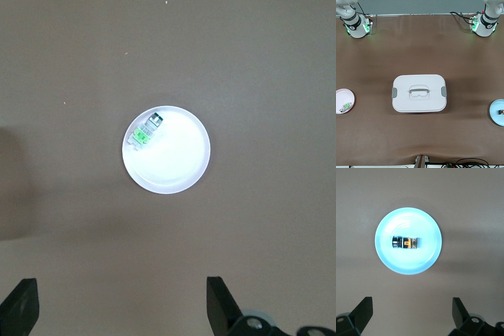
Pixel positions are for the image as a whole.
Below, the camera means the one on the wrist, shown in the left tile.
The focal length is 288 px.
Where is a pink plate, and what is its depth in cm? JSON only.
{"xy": [180, 166], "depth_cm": 61.4}
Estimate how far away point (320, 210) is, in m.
0.62
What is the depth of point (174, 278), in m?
0.65
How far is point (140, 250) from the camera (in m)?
0.65
